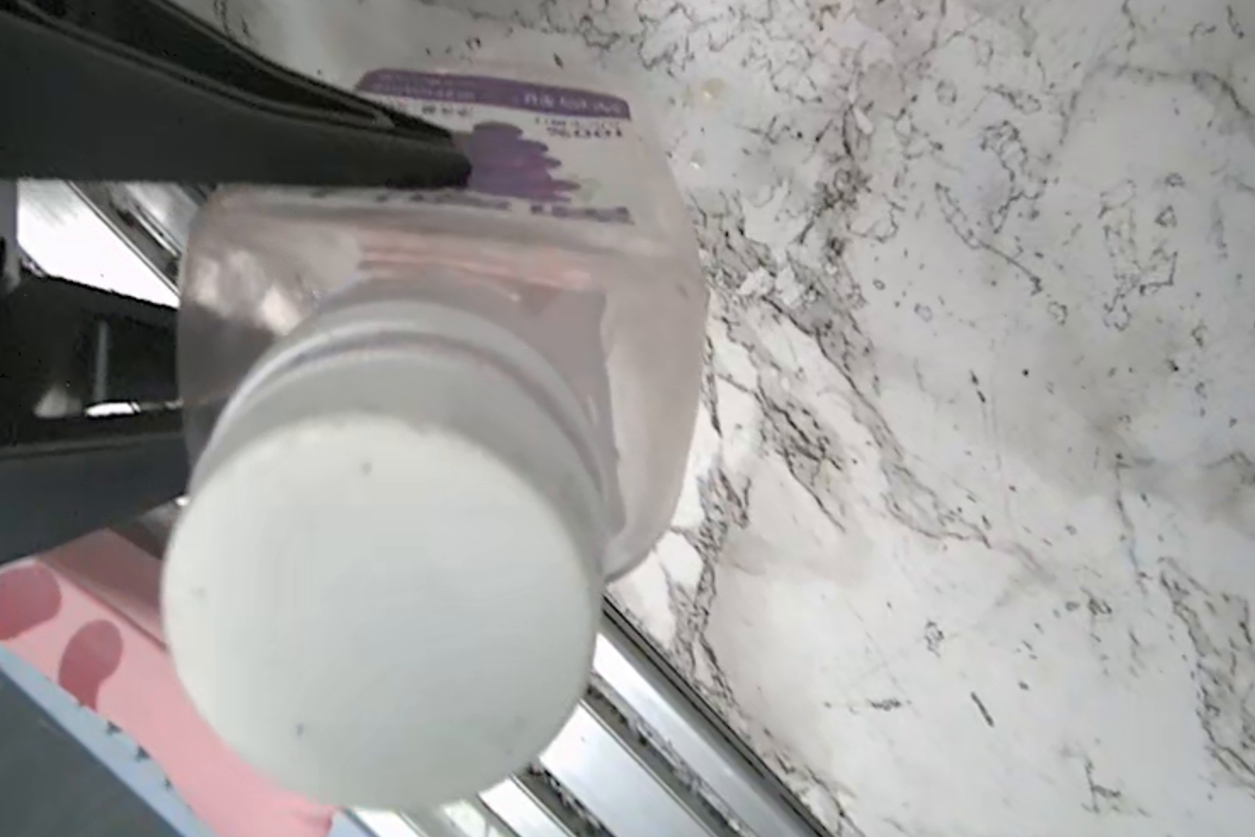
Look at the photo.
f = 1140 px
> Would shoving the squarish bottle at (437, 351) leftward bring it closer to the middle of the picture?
No
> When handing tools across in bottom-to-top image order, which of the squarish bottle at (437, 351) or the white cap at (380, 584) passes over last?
The squarish bottle
